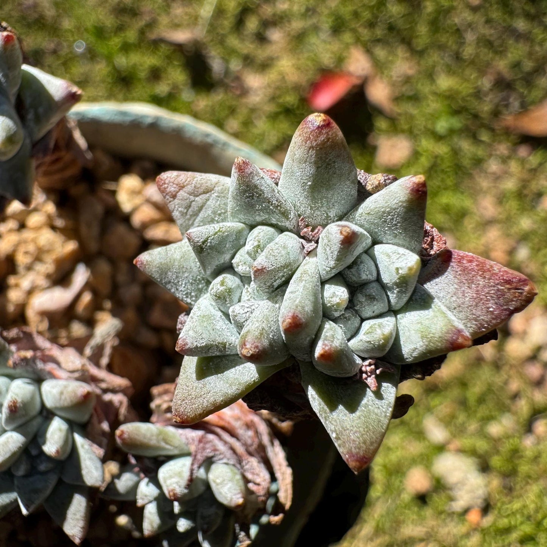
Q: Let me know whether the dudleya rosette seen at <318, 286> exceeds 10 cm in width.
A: No
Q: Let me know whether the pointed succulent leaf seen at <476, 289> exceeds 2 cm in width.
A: No
